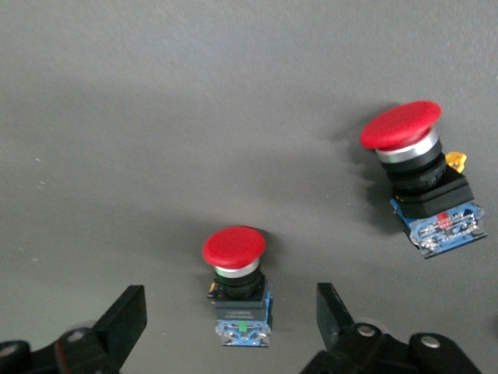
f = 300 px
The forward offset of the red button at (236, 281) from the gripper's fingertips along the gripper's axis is 23 mm.
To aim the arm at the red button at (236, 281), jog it 1 mm to the right and 4 mm up.
